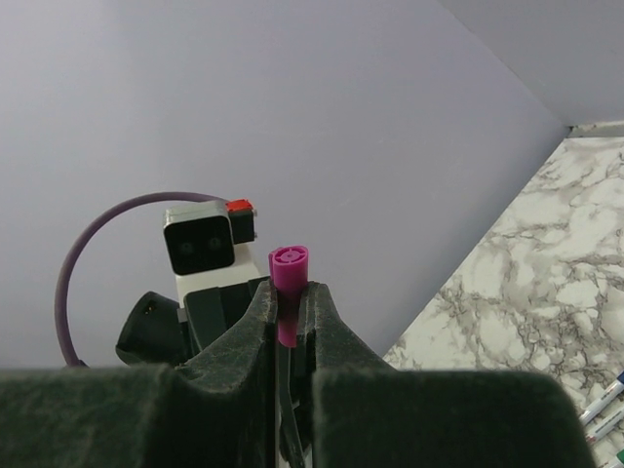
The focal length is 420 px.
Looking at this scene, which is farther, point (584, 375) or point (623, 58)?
point (623, 58)

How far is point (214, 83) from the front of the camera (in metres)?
0.715

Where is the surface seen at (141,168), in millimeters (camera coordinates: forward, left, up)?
(727, 291, 113)

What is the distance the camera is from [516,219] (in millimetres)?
722

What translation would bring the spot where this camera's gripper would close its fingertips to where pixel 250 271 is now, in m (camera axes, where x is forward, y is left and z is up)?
(0.140, 0.037, -0.006)

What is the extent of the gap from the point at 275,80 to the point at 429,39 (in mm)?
281

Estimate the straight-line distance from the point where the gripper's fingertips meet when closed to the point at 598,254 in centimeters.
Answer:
53.0

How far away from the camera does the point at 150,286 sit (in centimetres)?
76.0

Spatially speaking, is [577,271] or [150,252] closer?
[577,271]

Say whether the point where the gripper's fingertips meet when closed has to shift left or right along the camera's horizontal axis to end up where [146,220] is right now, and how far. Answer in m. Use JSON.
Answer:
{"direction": "left", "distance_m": 0.283}

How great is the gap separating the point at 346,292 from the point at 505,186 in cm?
36.6

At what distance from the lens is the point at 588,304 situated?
497 millimetres

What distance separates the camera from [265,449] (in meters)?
0.069

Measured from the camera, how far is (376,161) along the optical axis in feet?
2.523

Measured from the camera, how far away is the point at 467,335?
64.0 cm

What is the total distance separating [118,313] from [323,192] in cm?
43.0

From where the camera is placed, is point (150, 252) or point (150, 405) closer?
point (150, 405)

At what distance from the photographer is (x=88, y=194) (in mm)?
725

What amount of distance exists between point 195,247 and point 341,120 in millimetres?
535

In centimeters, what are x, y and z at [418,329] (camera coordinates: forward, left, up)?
(75.8, -19.3, -17.1)

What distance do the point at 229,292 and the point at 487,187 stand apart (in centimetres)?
67.5

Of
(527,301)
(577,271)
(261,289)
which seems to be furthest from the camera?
(527,301)

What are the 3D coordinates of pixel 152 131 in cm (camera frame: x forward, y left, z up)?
(71.8, 27.0, 17.4)

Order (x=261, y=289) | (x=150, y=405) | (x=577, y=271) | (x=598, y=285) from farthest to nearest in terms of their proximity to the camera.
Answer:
(x=577, y=271), (x=598, y=285), (x=261, y=289), (x=150, y=405)

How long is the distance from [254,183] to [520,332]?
0.480 meters

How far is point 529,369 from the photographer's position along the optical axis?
508 millimetres

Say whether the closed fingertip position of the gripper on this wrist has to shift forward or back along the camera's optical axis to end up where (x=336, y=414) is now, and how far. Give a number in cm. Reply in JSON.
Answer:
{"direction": "back", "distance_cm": 11.7}
